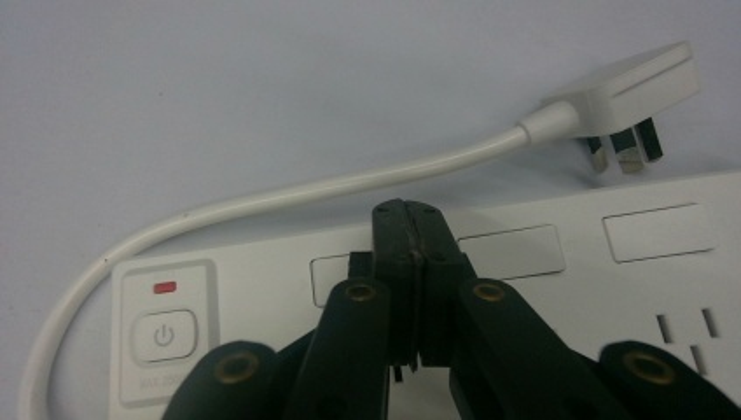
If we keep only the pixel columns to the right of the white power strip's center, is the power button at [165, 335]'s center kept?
no
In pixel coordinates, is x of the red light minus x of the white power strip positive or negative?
negative
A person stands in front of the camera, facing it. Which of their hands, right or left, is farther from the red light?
left
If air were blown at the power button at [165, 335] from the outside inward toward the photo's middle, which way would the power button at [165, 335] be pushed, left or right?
right
